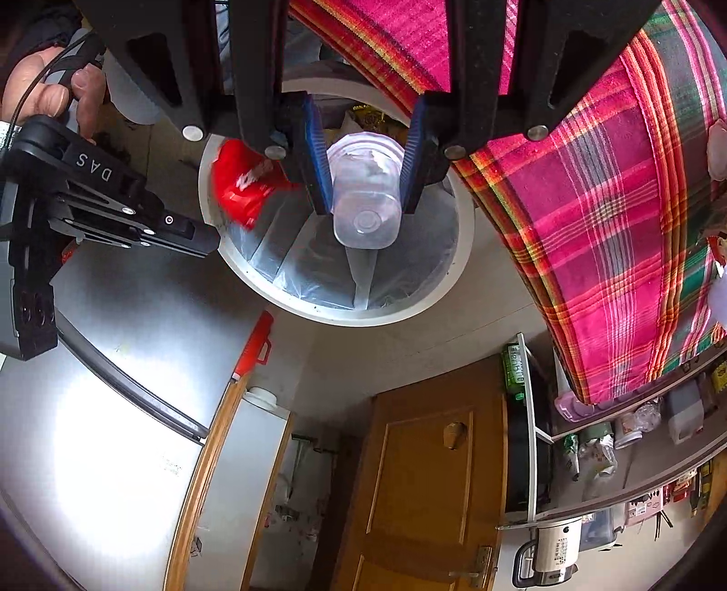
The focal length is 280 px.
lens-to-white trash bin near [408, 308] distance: 26.5 centimeters
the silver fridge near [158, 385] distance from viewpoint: 40.6 centimeters
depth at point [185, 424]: 41.5 centimeters
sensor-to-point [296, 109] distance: 6.4 centimeters
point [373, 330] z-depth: 111.3 centimeters
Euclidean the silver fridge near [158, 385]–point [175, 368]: 5.7 centimeters
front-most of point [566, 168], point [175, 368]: point [566, 168]
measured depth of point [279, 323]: 122.6 centimeters
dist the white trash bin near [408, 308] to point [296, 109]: 22.2 centimeters
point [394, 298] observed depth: 28.3 centimeters
